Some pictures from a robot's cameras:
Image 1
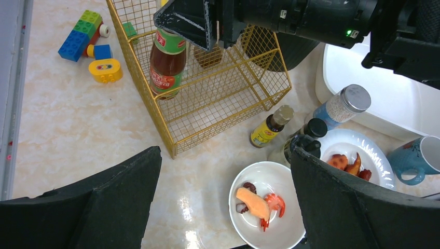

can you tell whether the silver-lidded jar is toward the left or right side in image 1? right
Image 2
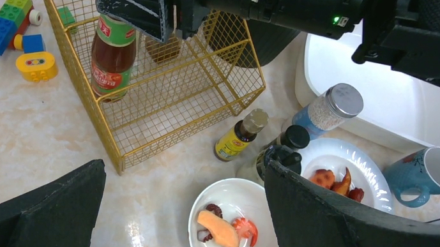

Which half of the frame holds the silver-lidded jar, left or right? right
